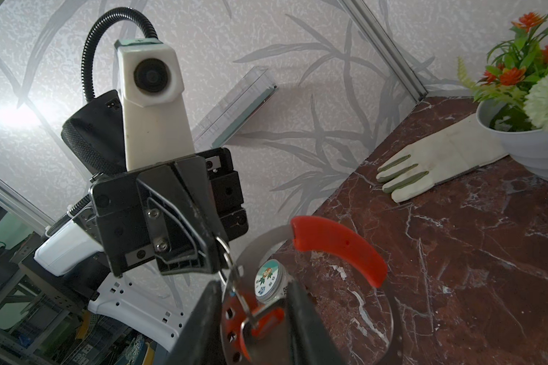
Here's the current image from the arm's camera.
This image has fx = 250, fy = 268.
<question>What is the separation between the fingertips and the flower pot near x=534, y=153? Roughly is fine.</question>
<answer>42cm.</answer>
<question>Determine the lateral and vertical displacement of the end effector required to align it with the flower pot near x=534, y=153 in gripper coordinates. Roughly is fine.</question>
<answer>Right by 36cm; down by 5cm.</answer>
